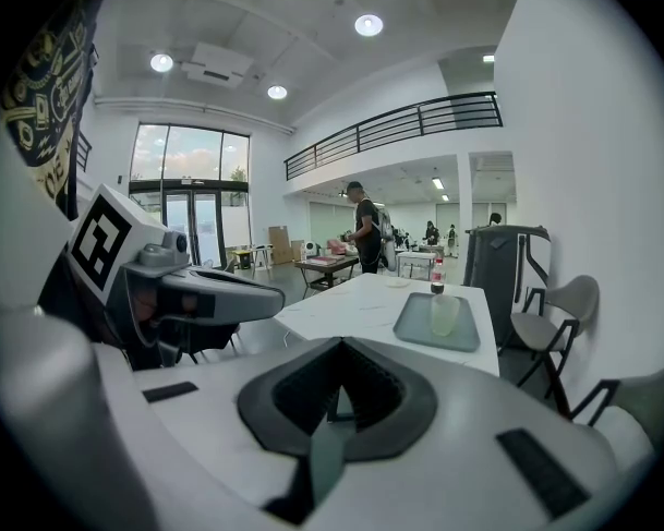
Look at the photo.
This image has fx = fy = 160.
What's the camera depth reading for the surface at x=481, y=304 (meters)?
about 0.50 m
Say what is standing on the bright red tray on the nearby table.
The tray is grey rather than red, and a pale greenish cup is standing on it.
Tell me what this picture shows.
A wide-angle view from a gripper shows a bright, high-ceilinged room with a table holding a tray, a cup and a bottle, some chairs, and people in the background.
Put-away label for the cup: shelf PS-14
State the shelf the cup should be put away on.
The cup should go on shelf PS-14.
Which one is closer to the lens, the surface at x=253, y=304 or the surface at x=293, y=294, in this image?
the surface at x=253, y=304
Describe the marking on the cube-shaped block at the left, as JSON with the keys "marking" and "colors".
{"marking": "square fiducial-style marker", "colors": ["black", "white"]}
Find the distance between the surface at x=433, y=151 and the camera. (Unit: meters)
about 2.27 m
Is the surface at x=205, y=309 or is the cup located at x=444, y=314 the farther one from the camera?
the cup located at x=444, y=314
